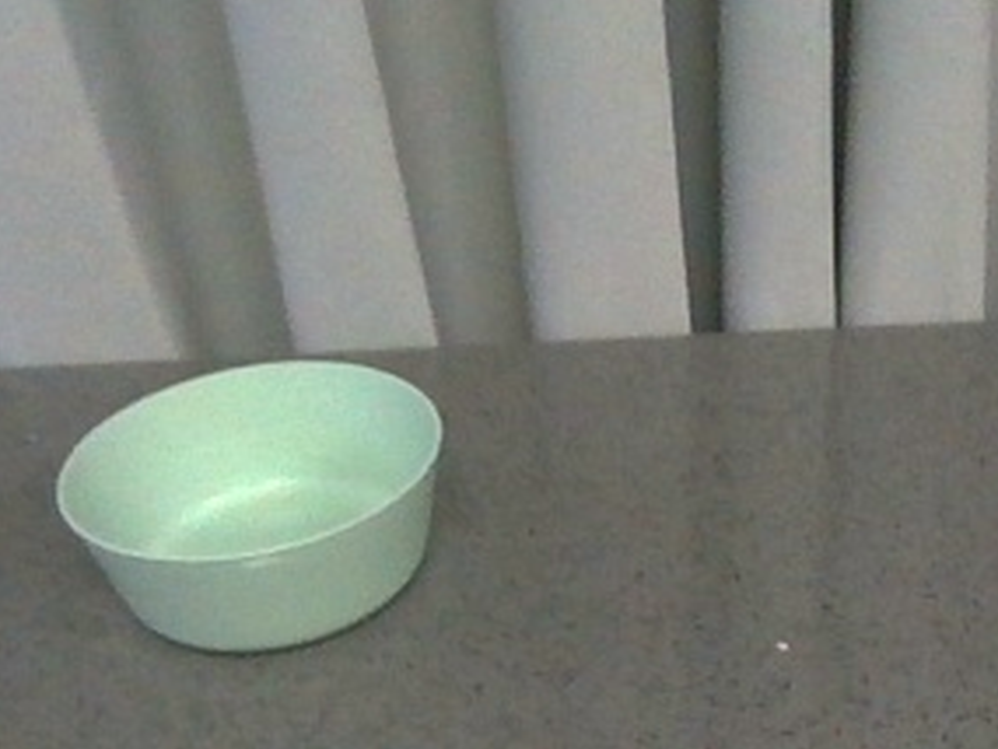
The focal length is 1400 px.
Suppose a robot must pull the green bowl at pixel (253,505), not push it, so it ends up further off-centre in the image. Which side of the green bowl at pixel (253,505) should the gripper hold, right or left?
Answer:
left
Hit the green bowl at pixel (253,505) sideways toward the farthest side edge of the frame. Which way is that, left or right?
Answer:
right
